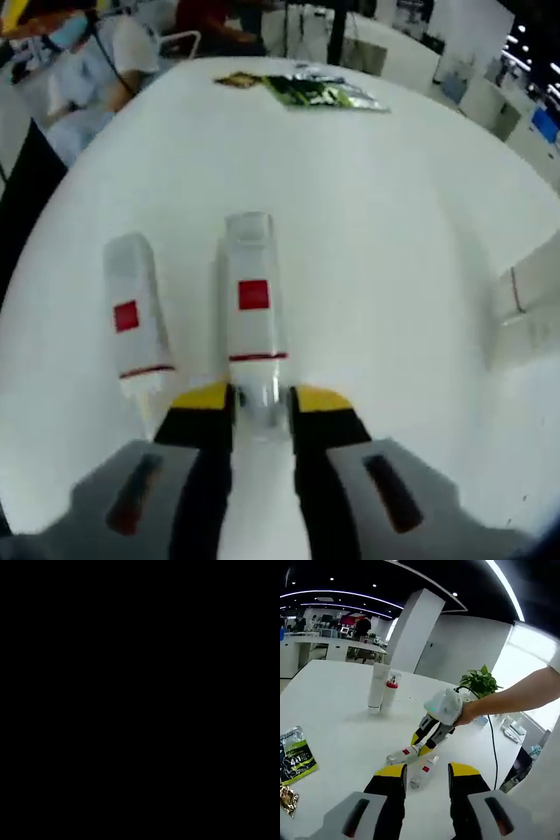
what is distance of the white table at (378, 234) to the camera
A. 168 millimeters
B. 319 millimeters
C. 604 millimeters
A

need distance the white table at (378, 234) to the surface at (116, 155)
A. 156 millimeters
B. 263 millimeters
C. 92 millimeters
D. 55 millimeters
B

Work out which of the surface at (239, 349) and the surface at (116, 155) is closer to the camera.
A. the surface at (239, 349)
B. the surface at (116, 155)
A

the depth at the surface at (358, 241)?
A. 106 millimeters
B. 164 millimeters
B

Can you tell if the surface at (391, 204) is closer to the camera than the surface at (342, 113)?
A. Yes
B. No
A

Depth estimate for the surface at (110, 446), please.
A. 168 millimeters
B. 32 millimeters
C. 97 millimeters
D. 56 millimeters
C

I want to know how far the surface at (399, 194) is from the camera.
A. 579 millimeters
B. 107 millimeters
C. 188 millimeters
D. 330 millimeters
C

